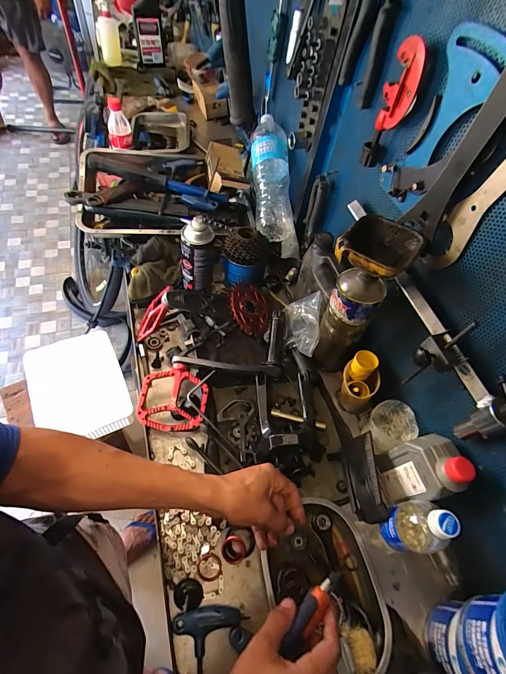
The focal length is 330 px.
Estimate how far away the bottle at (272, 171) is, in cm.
79.8
